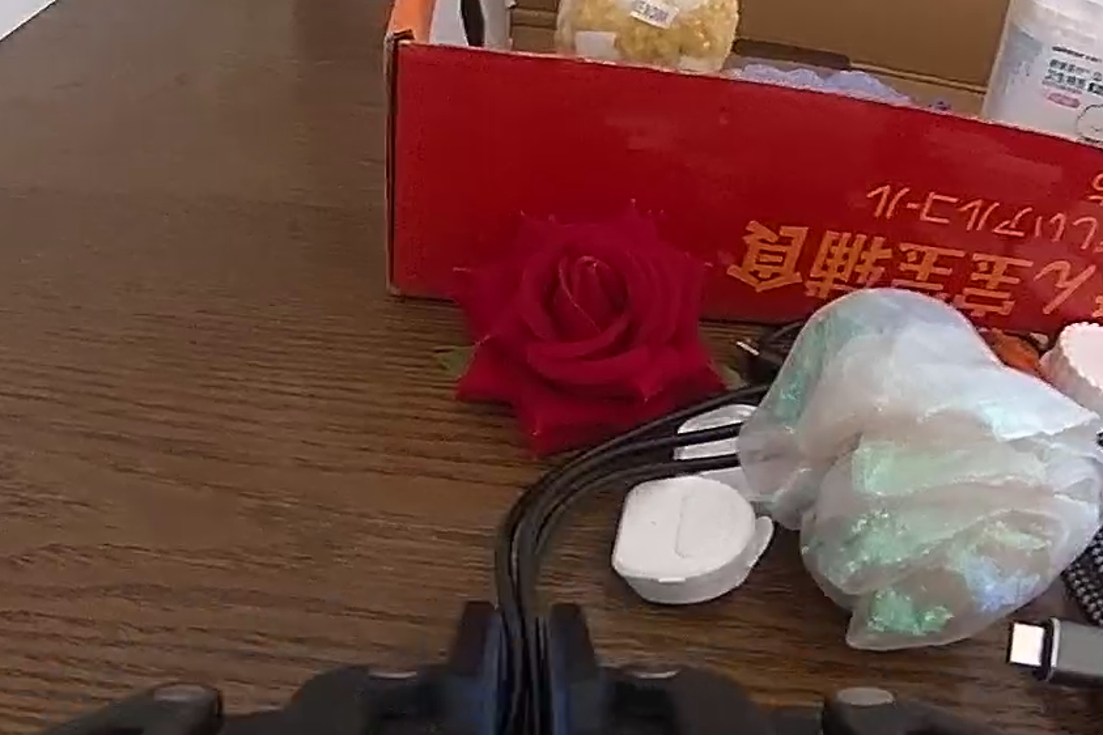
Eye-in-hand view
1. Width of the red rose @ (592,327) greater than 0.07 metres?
Nope.
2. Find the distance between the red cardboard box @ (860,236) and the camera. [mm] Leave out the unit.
234
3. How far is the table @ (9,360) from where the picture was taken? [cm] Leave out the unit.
22.1
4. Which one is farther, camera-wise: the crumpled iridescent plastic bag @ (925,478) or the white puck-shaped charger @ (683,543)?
white puck-shaped charger
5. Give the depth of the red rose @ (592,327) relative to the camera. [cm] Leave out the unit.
20.8
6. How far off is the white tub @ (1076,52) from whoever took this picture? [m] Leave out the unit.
0.324
